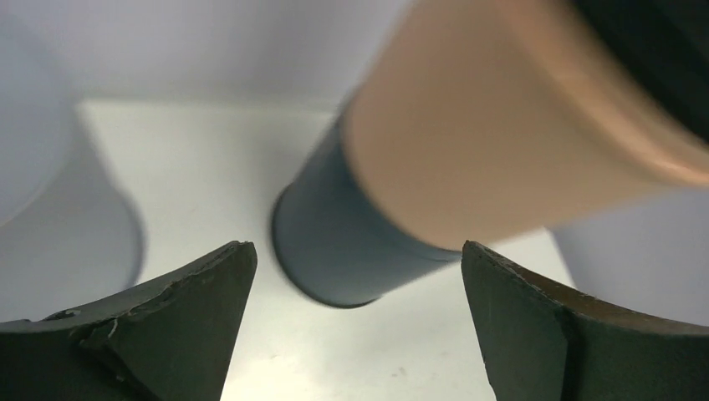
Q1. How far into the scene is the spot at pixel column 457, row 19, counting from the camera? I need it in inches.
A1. It's roughly 7.6 inches from the lens.

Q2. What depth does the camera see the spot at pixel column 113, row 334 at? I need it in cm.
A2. Depth: 6.6 centimeters.

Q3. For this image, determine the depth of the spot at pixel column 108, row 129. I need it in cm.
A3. Roughly 50.3 centimeters from the viewpoint.

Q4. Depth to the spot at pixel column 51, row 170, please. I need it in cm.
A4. Estimated at 21.6 centimeters.

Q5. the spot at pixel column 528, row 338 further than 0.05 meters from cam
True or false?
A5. True.

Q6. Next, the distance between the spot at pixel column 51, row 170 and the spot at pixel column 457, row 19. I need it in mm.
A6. Approximately 255 millimeters.

